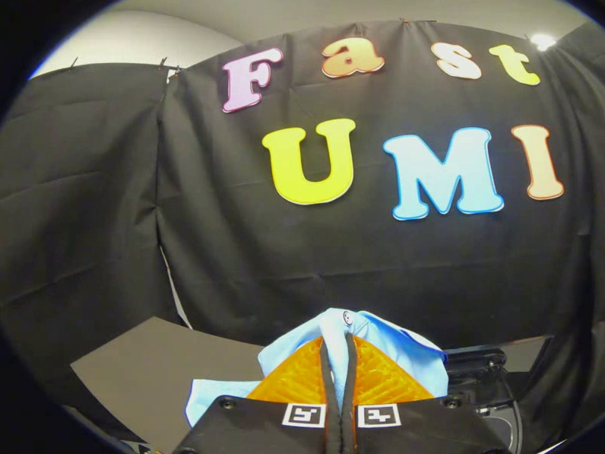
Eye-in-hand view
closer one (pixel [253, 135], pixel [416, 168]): pixel [416, 168]
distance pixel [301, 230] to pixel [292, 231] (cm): 3.3
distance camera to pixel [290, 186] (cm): 85.2
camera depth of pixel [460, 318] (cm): 68.4
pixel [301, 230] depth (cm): 86.6
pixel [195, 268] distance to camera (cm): 90.6
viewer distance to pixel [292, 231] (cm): 87.4
